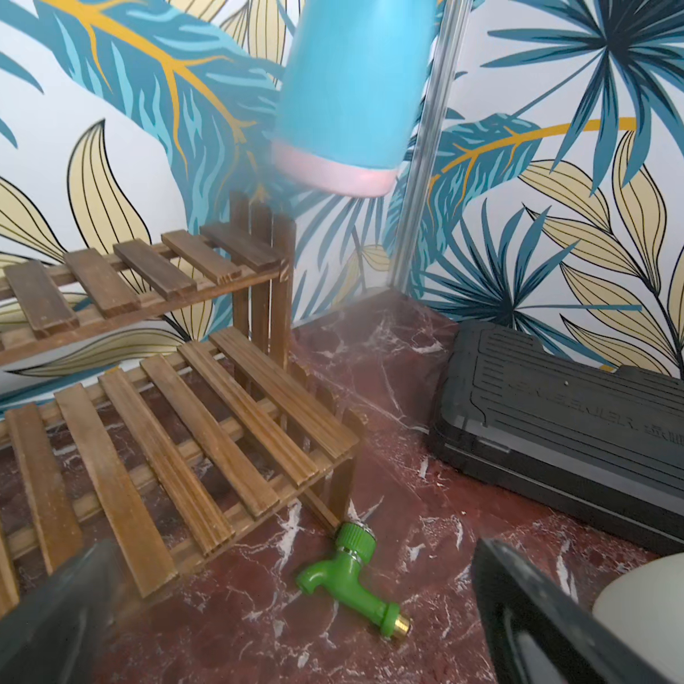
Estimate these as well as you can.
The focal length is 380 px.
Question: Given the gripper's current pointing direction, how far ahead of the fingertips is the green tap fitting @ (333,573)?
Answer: 7.0 inches more.

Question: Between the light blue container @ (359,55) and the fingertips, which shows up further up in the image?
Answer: In the image, the light blue container @ (359,55) appears further up.

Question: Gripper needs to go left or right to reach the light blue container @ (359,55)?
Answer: Right, judging by the image.

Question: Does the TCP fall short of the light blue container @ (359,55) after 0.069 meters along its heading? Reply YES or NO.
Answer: YES

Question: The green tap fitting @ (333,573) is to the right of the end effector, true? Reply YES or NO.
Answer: YES

